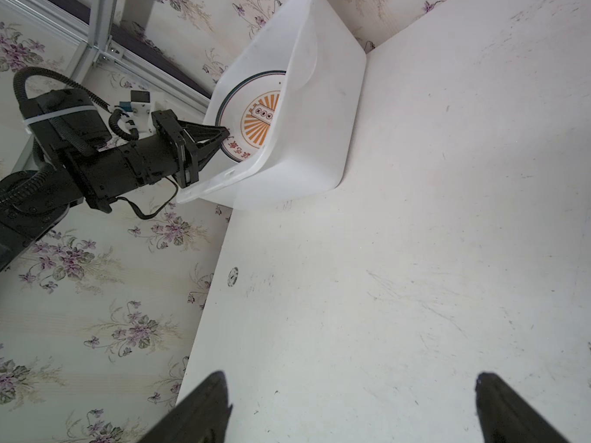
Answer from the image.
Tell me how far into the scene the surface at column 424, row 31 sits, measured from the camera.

About 416 mm.

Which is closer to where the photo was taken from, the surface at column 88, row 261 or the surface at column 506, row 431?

The surface at column 506, row 431.

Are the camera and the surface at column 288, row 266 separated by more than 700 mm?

No.

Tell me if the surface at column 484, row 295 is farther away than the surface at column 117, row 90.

No.

